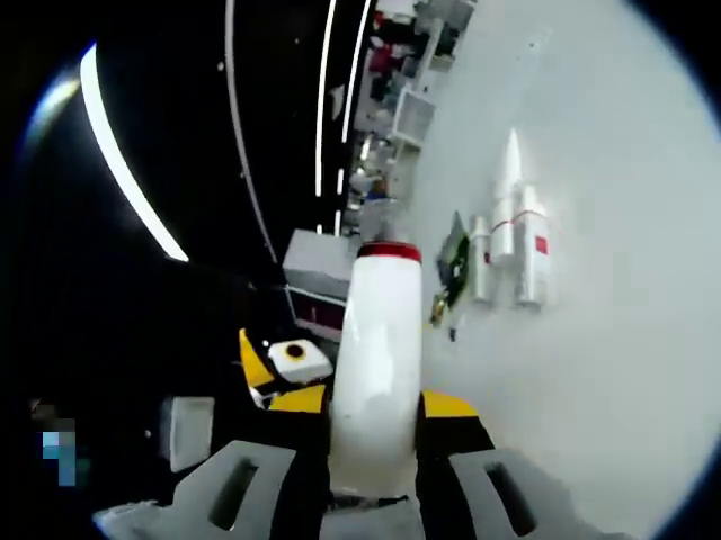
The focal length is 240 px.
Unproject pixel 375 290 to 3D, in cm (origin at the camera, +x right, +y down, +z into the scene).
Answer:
(0.0, 0.4, 10.3)

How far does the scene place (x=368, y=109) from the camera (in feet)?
12.68

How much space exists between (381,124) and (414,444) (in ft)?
16.92

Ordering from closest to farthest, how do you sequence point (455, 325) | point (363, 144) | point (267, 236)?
1. point (455, 325)
2. point (267, 236)
3. point (363, 144)

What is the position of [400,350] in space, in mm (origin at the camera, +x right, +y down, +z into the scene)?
(10, 29, 96)

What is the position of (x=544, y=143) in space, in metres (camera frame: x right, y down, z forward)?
(0.177, -0.146, 0.172)

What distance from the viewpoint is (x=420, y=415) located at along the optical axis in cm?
8.6

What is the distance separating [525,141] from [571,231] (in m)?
0.14

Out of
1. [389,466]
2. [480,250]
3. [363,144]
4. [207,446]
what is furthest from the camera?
[363,144]

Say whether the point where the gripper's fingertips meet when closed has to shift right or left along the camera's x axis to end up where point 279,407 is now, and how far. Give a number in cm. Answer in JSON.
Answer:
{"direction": "left", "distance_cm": 4.9}

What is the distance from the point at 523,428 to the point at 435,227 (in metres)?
0.49

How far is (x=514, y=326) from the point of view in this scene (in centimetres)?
20.6

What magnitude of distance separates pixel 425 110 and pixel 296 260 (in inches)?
151.78

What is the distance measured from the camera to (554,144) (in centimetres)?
15.6

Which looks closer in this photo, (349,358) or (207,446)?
(349,358)

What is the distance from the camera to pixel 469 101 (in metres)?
0.39

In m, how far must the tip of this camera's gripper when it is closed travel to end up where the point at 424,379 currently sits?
0.34

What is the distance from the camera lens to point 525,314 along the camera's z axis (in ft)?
0.63

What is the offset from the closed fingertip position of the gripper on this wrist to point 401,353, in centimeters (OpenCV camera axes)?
(-0.1, -2.5, -3.2)

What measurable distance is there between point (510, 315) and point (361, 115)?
16.663 ft

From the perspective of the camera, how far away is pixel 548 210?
0.572ft

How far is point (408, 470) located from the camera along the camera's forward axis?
0.254ft

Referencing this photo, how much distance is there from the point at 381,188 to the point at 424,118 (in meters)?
1.51

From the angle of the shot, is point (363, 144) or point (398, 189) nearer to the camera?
point (398, 189)

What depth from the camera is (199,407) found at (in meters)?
2.01

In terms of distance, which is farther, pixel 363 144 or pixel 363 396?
pixel 363 144

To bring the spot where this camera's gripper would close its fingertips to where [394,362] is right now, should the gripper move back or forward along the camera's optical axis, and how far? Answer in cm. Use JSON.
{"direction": "back", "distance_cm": 3.4}
